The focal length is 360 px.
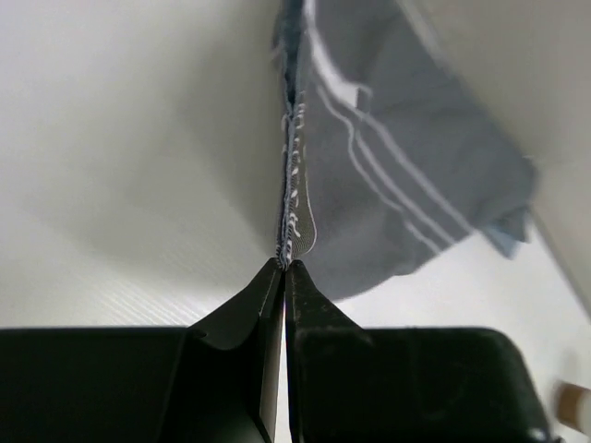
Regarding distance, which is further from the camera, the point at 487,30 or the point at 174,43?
the point at 487,30

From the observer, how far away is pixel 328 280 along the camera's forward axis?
35.2 cm

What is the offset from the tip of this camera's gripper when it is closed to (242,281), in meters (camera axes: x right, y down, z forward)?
(-0.043, 0.031, 0.166)

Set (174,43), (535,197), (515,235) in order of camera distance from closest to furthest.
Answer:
1. (174,43)
2. (515,235)
3. (535,197)

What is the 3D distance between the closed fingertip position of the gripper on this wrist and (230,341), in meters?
0.083

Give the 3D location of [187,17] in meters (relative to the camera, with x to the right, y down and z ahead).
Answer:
(-0.091, -0.173, 0.296)

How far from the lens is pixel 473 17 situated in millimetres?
415

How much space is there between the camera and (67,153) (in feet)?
0.834

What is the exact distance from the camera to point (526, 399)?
0.030 meters

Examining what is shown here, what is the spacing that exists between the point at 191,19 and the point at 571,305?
0.708m

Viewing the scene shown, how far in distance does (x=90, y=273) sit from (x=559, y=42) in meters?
0.507

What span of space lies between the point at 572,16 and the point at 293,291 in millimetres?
444

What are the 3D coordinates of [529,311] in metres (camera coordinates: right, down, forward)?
(0.351, 0.129, 0.543)

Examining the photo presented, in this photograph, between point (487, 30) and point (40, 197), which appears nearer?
point (40, 197)

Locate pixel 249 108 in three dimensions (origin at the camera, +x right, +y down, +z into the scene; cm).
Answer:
(-4.3, -10.6, 32.2)

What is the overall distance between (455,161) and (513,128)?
123 millimetres

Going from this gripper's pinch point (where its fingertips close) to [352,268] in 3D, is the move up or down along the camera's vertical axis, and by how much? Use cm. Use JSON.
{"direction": "down", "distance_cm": 2.6}

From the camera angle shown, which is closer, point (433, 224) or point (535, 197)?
point (433, 224)

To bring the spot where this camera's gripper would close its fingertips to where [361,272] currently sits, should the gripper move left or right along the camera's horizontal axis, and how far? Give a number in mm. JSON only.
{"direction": "right", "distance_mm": 71}

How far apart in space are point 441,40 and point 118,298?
18.50 inches

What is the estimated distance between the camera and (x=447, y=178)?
1.460 feet

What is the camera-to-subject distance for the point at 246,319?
0.084 metres

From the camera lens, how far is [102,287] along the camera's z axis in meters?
0.264

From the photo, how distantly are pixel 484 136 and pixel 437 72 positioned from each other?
111 millimetres

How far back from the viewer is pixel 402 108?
0.407 metres

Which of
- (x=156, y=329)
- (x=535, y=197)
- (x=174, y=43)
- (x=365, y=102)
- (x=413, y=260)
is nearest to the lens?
(x=156, y=329)

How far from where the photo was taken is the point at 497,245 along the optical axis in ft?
1.661
